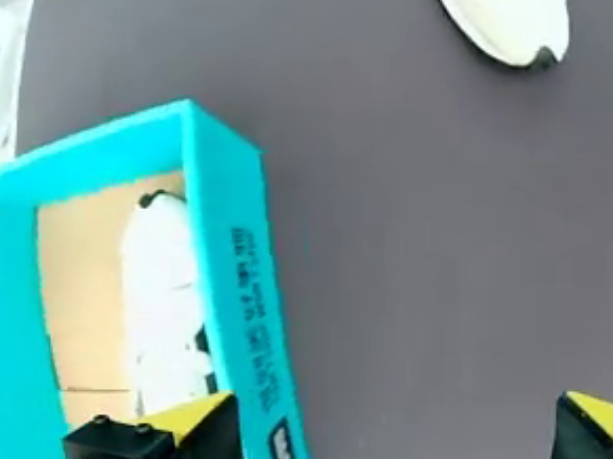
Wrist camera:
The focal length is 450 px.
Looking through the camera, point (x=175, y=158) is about 38.1 cm away.
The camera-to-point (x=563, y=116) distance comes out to 35.1 cm.
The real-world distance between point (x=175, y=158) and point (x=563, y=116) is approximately 35.3 cm.
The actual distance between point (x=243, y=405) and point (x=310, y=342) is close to 12.7 cm.
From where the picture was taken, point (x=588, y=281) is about 34.1 cm away.
